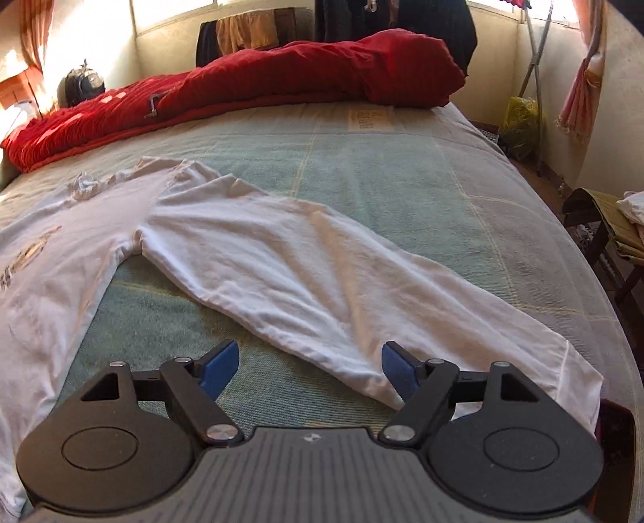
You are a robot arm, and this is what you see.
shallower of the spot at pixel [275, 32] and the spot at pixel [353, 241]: The spot at pixel [353, 241]
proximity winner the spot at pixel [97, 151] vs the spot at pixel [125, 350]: The spot at pixel [125, 350]
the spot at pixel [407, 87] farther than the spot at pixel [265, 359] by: 34.4 centimeters
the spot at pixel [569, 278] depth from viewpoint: 21.3 centimeters
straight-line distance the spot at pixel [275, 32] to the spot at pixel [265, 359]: 178.9 centimeters
